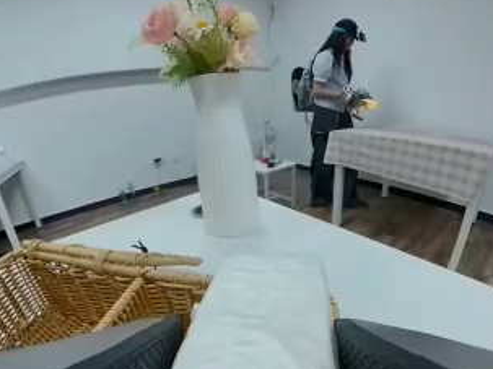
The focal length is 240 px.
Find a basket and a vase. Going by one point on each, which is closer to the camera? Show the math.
Basket: at (44, 293), depth ≈ 20.9 cm
Vase: at (228, 197), depth ≈ 34.6 cm
Depths: 20.9 < 34.6
Closer: basket
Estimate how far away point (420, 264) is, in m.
0.27
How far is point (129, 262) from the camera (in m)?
0.18
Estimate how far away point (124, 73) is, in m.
2.28
